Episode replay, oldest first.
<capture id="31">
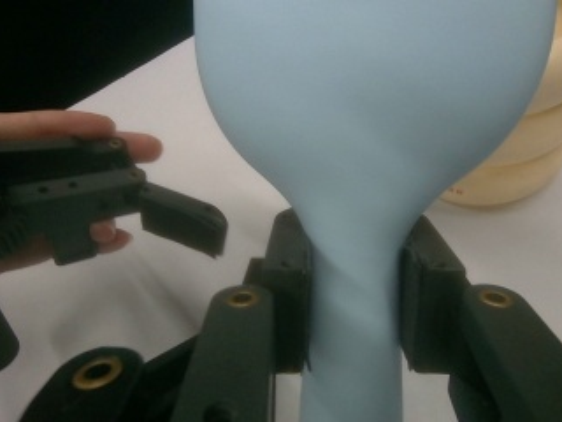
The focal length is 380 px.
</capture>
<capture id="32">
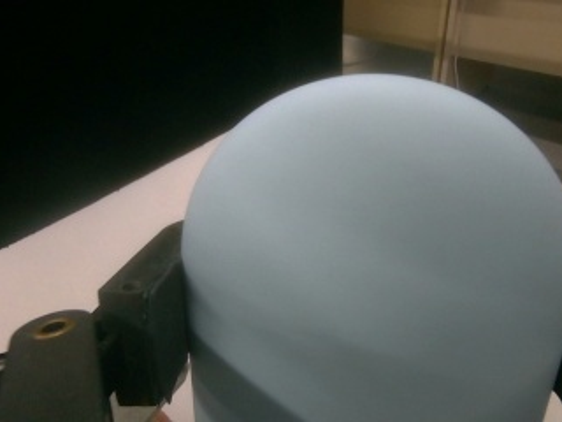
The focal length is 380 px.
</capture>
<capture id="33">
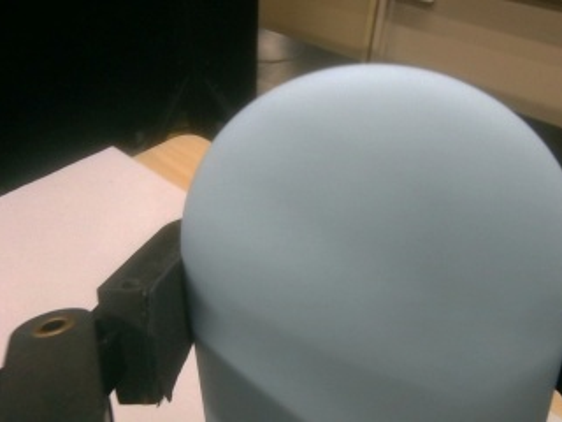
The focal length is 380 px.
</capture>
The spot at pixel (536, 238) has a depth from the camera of 6.1 centimetres.
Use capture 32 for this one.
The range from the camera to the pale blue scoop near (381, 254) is 6.4 centimetres.
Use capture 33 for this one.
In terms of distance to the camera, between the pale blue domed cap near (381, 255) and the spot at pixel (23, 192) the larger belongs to the spot at pixel (23, 192).
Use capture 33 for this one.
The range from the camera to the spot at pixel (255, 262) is 7.0 centimetres.
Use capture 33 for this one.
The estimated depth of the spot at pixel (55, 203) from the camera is 36.9 centimetres.
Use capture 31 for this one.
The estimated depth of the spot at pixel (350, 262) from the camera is 8.4 centimetres.
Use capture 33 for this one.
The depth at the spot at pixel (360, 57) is 156.6 centimetres.
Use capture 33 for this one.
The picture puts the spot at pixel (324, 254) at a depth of 6.6 centimetres.
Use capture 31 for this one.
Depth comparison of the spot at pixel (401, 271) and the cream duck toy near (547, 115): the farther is the cream duck toy near (547, 115).
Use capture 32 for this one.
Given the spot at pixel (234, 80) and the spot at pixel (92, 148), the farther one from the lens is the spot at pixel (234, 80).
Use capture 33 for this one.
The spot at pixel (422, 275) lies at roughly 6.3 centimetres from the camera.
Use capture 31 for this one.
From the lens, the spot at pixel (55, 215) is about 15.7 centimetres away.
